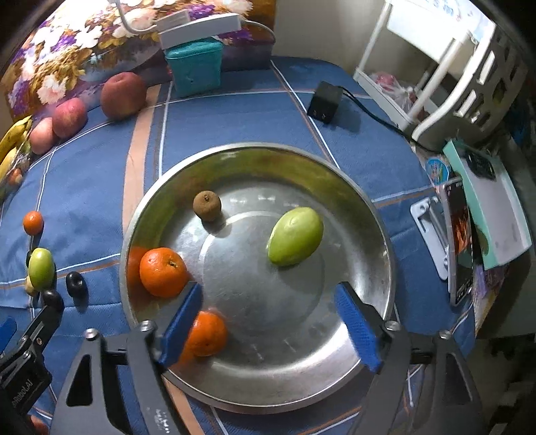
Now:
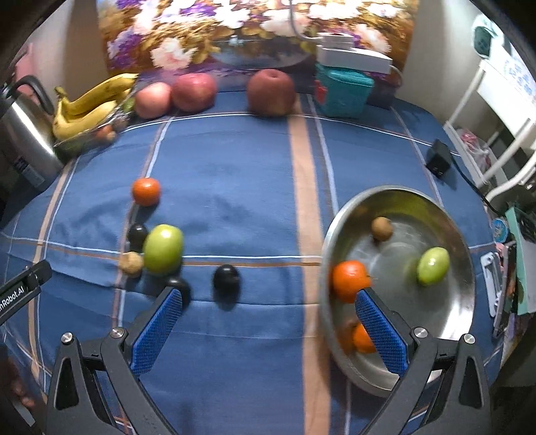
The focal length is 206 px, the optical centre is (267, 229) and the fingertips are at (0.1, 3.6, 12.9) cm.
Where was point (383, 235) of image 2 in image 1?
[206, 212]
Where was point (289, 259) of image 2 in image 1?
[117, 257]
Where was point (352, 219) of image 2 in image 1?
[171, 200]
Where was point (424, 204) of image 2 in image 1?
[278, 157]
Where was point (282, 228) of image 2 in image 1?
[112, 228]
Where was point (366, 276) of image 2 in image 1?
[167, 264]
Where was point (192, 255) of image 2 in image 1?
[60, 268]
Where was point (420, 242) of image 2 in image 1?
[283, 205]
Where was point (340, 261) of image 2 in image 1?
[147, 251]
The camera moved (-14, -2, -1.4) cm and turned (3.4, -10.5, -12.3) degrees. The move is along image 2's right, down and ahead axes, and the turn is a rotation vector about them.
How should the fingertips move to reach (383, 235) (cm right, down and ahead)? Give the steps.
In image 1: (206, 212)
Lens distortion: too large to triangulate
Estimated depth ≈ 19.5 cm
Right of the camera ≈ 12.5 cm
Down from the camera ≈ 0.6 cm
Offset = (right, down, depth) − fingertips = (12.5, 0.6, 19.5) − (0.1, 3.6, 12.9) = (12.4, -3.0, 6.6) cm
Between the fingers? no
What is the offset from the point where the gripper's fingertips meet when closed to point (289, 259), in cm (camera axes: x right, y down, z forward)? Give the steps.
In image 1: (117, 257)
Lens distortion: too large to triangulate
Estimated depth ≈ 19.7 cm
Right of the camera = (x − centre x) × depth / focal length = (289 − 267) × 19.7 / 206 = 2.1 cm
Down from the camera = (y − centre y) × depth / focal length = (259 − 229) × 19.7 / 206 = 2.9 cm
Offset = (right, down, depth) − fingertips = (2.1, 2.9, 19.7) − (0.1, 3.6, 12.9) = (2.0, -0.7, 6.8) cm
Between the fingers? no
